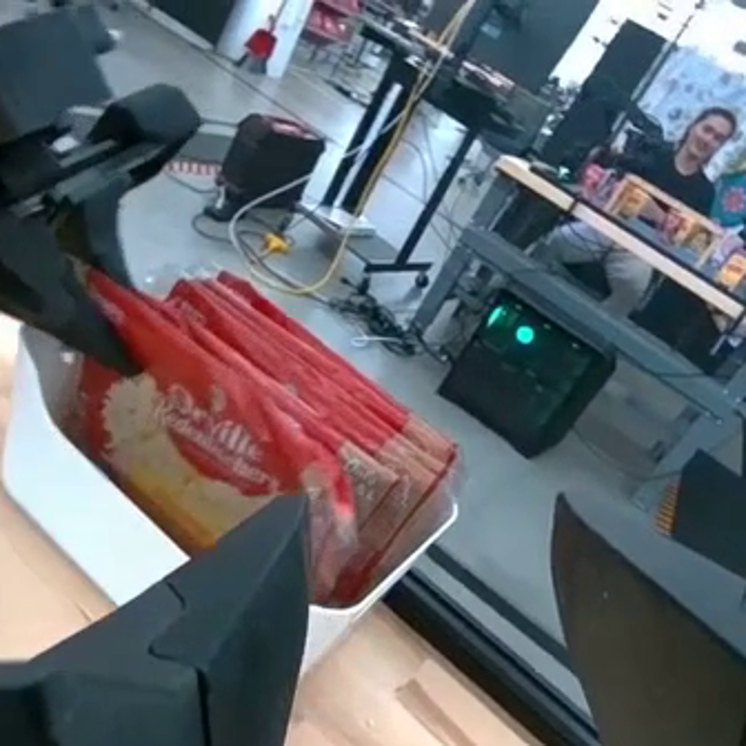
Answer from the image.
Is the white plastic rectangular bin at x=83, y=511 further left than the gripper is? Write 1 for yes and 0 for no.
1

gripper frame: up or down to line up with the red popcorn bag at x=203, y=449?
In gripper coordinates, the vertical direction toward the red popcorn bag at x=203, y=449 is down.

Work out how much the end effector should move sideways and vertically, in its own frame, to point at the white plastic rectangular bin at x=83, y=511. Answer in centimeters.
The alignment correction needed for the white plastic rectangular bin at x=83, y=511 in the gripper's frame is 13.5 centimeters to the left and 10.0 centimeters down.

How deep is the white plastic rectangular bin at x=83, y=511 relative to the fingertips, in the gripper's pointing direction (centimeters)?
Counting only the direction the gripper points, the white plastic rectangular bin at x=83, y=511 is ahead of the jaw tips by 18.1 centimeters.

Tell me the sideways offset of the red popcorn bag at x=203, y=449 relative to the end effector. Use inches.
I need to move sideways to line up with the red popcorn bag at x=203, y=449, and the move is 3.3 inches to the left.

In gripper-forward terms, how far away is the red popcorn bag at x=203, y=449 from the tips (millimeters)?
The forward distance from the fingertips along the tool axis to the red popcorn bag at x=203, y=449 is 193 millimeters.

